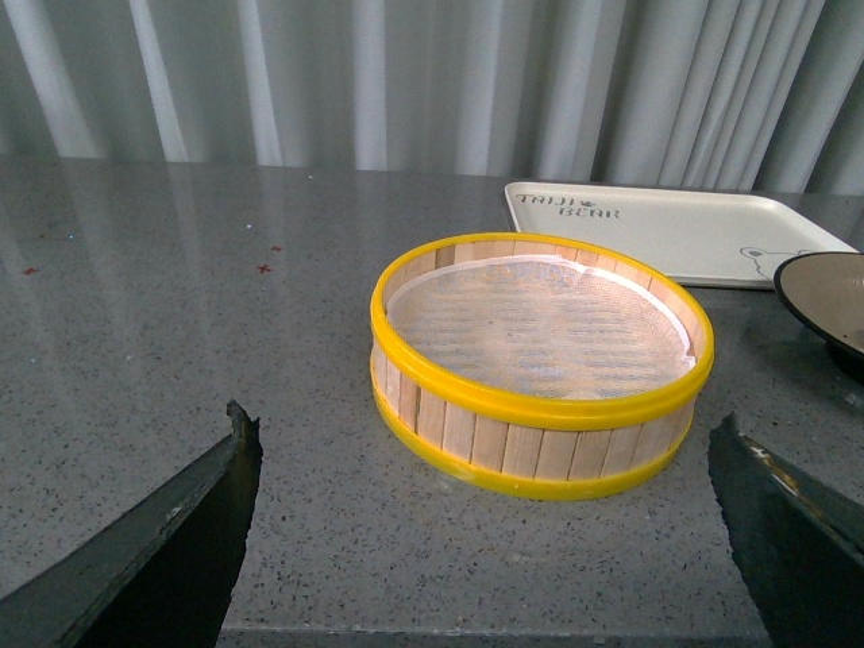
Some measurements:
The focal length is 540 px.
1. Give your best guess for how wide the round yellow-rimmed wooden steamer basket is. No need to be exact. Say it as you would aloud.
Eighteen centimetres.
